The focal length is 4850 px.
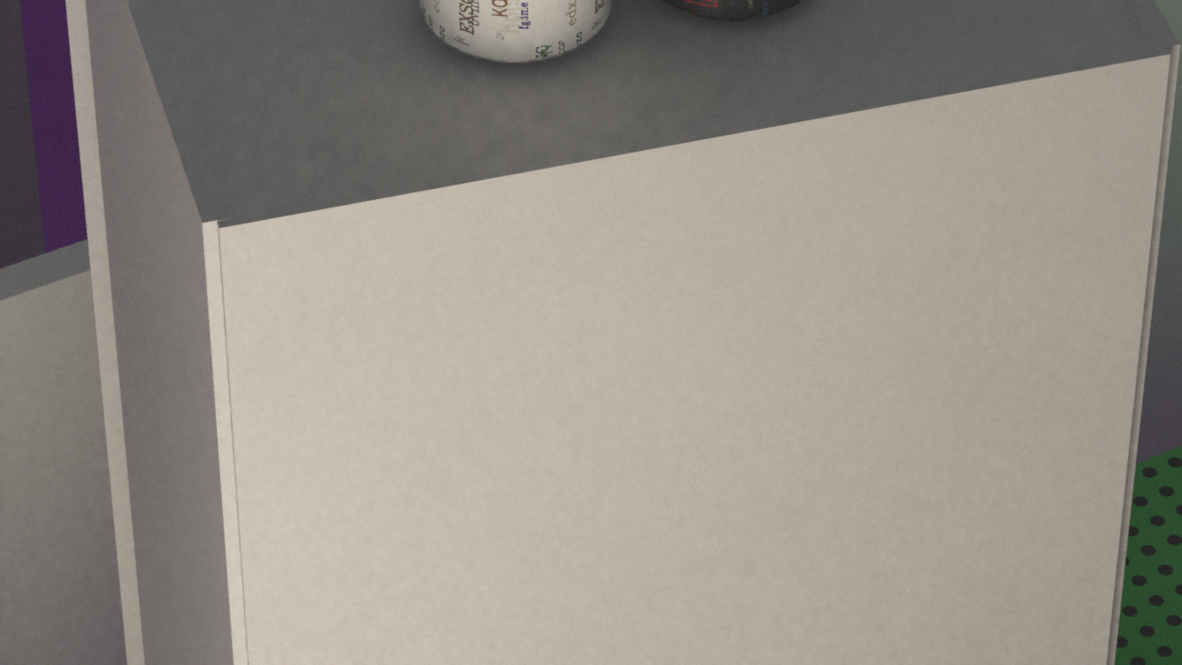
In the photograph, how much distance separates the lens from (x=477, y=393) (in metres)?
1.67

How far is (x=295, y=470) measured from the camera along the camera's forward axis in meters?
1.67

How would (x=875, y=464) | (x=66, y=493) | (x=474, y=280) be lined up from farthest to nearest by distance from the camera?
(x=66, y=493)
(x=875, y=464)
(x=474, y=280)

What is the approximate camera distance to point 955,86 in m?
1.64

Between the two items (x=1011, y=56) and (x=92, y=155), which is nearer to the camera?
(x=1011, y=56)

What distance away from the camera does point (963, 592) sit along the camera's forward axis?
5.932ft

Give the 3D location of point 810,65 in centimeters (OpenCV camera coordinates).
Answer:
(7.5, -9.1, 165.0)

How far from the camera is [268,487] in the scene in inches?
65.84

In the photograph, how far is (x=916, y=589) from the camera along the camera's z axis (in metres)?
1.80

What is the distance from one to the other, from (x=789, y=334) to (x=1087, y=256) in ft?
0.36

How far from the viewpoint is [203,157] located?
161.4cm

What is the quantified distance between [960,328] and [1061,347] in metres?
0.04

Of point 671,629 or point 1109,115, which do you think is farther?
point 671,629

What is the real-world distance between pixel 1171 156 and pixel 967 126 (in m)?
0.91

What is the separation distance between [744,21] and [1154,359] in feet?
3.34

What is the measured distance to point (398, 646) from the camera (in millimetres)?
1743

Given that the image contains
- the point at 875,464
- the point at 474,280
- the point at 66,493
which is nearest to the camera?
the point at 474,280

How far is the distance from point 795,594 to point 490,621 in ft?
0.38

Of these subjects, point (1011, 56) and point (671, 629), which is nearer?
point (1011, 56)

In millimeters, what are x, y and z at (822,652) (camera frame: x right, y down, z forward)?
(86, 119, 1809)

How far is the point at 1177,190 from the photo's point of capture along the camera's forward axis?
256.4cm

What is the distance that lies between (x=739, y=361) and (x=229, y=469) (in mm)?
182

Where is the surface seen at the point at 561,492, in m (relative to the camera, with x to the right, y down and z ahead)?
(-0.010, 0.057, 1.714)
